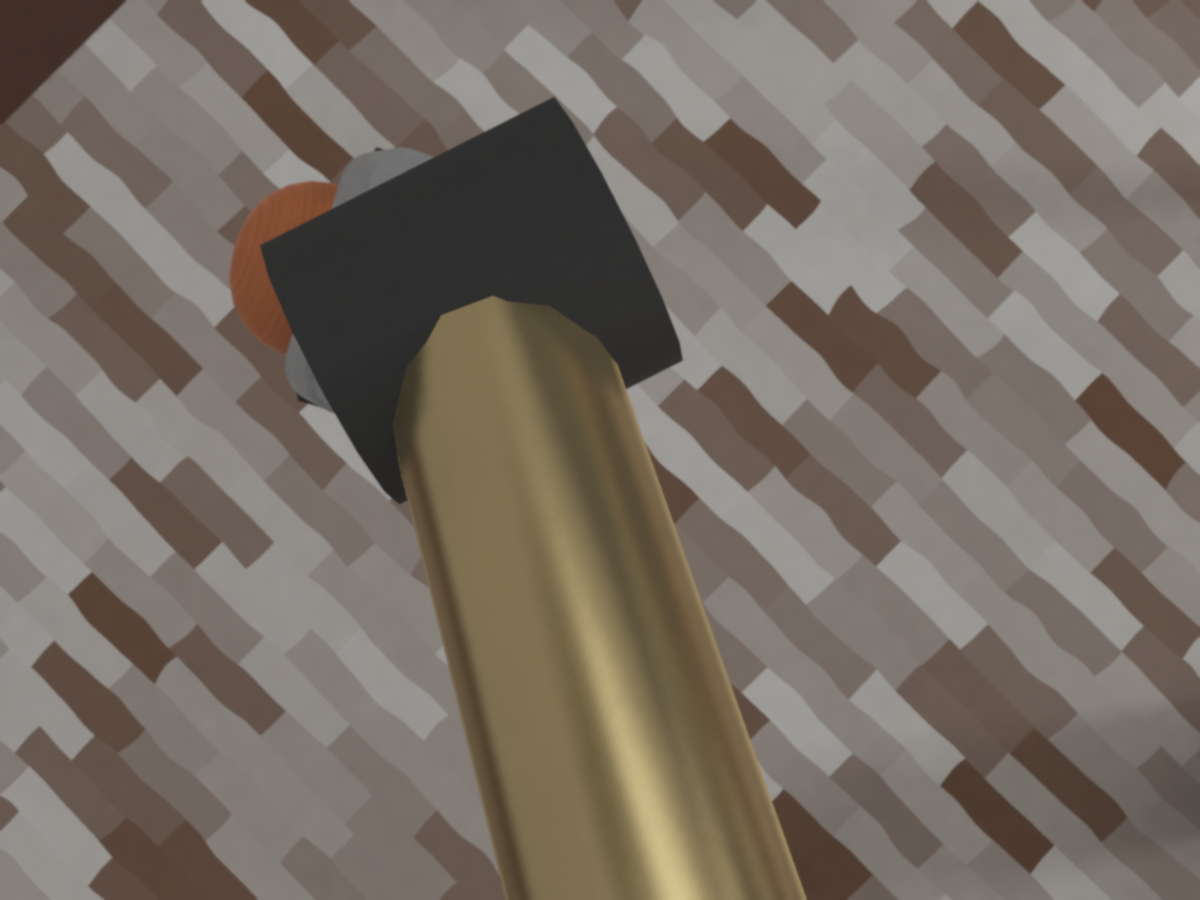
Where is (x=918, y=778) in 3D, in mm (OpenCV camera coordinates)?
(167, 172, 853)

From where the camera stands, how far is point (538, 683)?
359 millimetres

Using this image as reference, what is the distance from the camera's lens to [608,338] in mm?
429

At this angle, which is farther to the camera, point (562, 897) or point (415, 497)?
point (415, 497)

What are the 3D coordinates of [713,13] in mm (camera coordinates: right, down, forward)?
(60, -232, 866)

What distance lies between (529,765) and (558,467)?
0.073 meters

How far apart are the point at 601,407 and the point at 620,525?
0.038 m

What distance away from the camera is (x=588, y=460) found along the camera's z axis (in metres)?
0.392

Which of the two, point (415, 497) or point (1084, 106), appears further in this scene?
point (1084, 106)

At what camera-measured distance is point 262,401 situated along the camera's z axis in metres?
0.860

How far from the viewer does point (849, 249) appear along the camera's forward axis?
86.2 cm

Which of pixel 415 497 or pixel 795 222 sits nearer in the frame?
pixel 415 497

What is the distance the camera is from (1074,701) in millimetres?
854

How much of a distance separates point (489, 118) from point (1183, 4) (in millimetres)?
373

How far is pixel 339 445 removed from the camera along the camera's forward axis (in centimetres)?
85.9

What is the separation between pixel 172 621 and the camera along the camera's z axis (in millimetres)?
857

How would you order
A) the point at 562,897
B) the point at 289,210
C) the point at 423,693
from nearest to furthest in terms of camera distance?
1. the point at 562,897
2. the point at 289,210
3. the point at 423,693

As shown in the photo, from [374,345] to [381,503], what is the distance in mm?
448

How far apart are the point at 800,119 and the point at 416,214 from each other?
479mm

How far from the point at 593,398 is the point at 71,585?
1.753ft

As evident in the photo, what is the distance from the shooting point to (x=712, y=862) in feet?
1.097

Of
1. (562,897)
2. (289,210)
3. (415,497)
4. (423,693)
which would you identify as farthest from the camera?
(423,693)

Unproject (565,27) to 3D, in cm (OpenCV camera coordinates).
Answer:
(-1.8, -22.4, 86.6)
